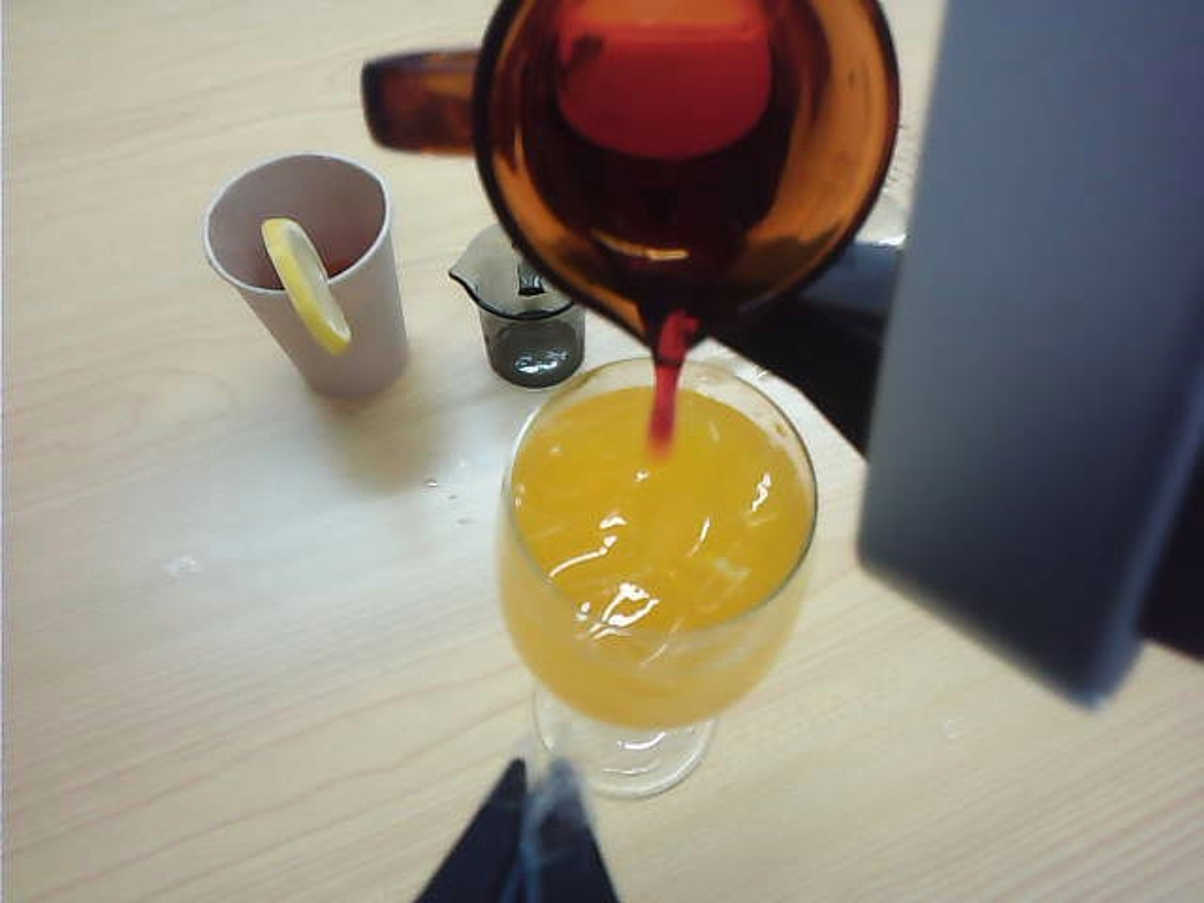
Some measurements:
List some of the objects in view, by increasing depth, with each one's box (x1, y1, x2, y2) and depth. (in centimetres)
1. wine glass: [497, 357, 816, 798], 16.3 cm
2. lemon slice: [261, 218, 352, 356], 30.2 cm
3. gray cup: [203, 154, 408, 395], 37.6 cm
4. small glass beaker: [450, 226, 585, 388], 38.3 cm

